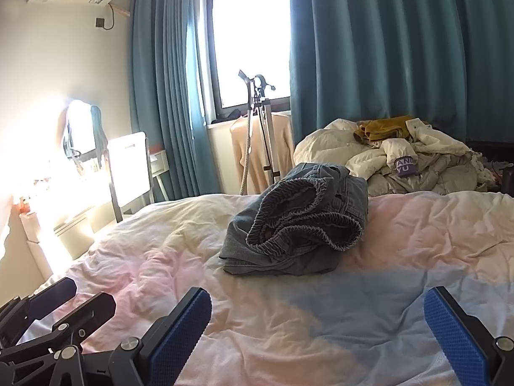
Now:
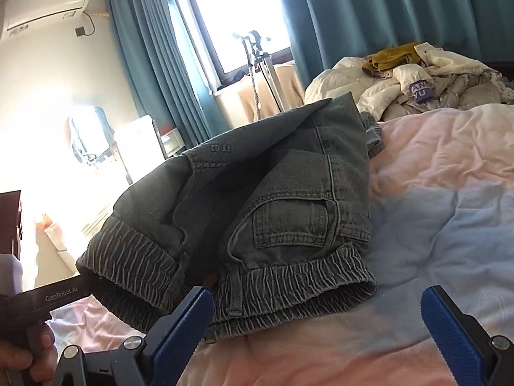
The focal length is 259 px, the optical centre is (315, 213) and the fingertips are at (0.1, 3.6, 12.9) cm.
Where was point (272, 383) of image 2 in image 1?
out of view
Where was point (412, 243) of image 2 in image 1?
[386, 313]
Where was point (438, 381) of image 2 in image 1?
out of view
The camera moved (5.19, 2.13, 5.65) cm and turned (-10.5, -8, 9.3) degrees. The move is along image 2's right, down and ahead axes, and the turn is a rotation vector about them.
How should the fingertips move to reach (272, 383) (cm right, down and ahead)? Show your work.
Same point in image 1: out of view, so can't triangulate
Depth by eye ~ 17.9 cm
Right of the camera ~ -3.6 cm
Down from the camera ~ 14.1 cm
From the fingertips = (right, down, depth) - fingertips = (-3.6, 14.1, 17.9) - (0.1, 3.6, 12.9) = (-3.7, 10.5, 5.0) cm
Between the fingers? no
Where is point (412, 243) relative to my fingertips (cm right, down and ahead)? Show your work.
Same point in image 1: (386, 313)
Lens distortion: too large to triangulate
Depth by eye ~ 27.2 cm
Right of the camera ~ 10.7 cm
Down from the camera ~ 3.4 cm
From the fingertips = (right, down, depth) - fingertips = (10.7, 3.4, 27.2) - (0.1, 3.6, 12.9) = (10.6, -0.2, 14.3) cm
Between the fingers? no
